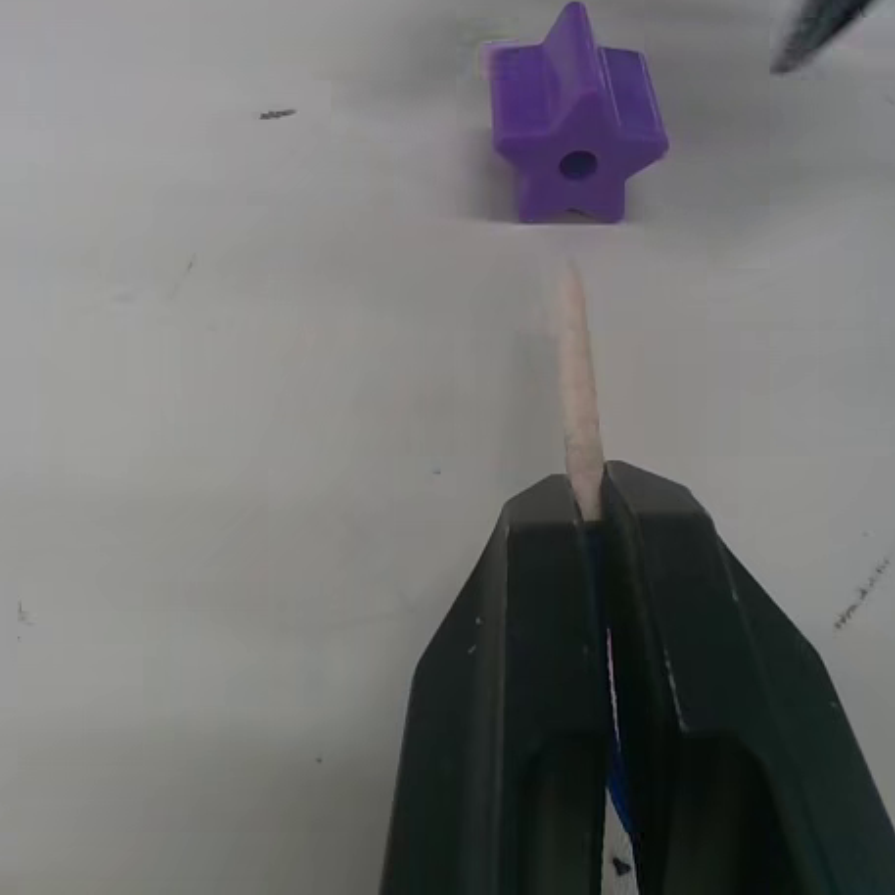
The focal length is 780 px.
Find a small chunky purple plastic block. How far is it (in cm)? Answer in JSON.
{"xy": [578, 126], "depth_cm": 14.1}
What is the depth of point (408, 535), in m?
0.124
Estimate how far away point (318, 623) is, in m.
0.116
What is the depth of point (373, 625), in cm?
11.6
